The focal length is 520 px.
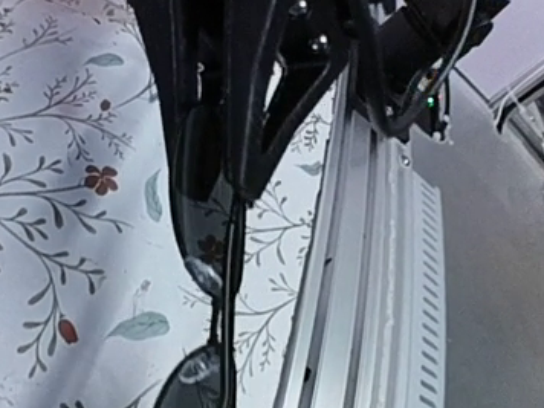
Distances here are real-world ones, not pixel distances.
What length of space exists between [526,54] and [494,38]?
2.17 inches

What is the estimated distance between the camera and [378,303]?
0.320 meters

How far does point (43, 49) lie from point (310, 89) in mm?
159

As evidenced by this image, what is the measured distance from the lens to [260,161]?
0.535ft

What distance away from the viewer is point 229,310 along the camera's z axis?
158 mm

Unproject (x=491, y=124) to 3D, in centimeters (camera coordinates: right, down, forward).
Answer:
(31.3, -11.2, 69.3)

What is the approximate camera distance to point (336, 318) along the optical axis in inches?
11.44

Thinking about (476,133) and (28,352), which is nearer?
(28,352)

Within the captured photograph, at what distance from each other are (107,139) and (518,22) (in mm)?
627

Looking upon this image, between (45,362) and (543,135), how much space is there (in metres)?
0.973

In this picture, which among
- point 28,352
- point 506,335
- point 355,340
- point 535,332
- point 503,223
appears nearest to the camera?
point 28,352

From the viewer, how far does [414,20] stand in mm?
449

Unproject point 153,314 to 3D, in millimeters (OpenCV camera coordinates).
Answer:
(-51, 48, 218)

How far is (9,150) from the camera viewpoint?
21.1 centimetres

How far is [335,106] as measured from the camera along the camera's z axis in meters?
0.416

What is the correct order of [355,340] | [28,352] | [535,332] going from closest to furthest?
[28,352] < [355,340] < [535,332]

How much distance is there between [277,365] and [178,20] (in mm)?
167

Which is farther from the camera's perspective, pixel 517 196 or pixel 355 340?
pixel 517 196

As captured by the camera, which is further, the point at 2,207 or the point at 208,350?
the point at 2,207

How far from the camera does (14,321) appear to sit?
0.176 m

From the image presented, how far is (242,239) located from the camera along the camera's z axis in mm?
166

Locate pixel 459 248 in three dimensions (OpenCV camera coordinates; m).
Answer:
(0.163, 0.037, 0.432)

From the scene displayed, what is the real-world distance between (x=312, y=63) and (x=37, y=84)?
142 millimetres
